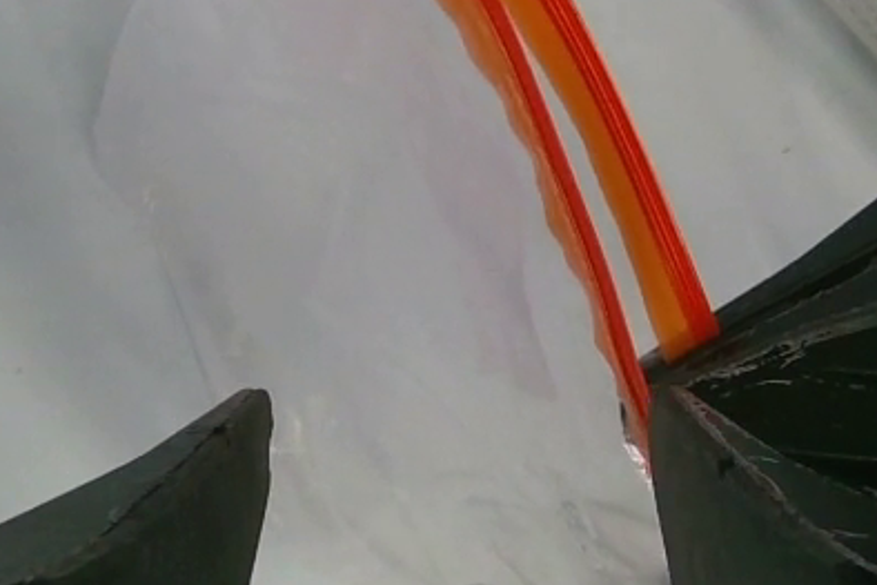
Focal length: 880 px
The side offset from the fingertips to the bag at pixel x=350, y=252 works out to 4.9 centimetres to the left.
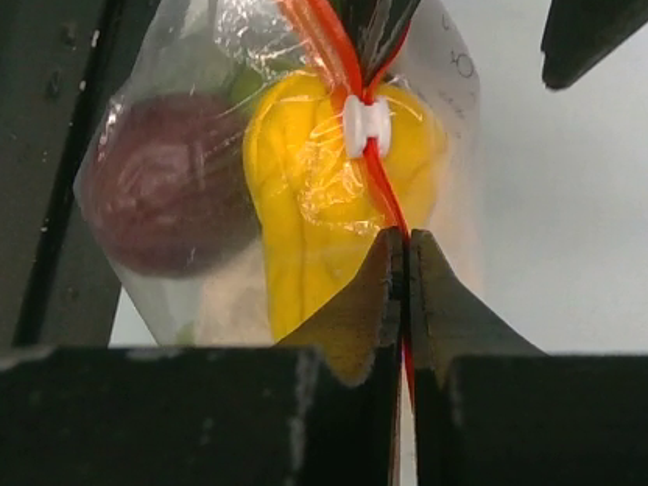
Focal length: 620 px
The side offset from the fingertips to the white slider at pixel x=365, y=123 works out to 1.2 centimetres to the left.
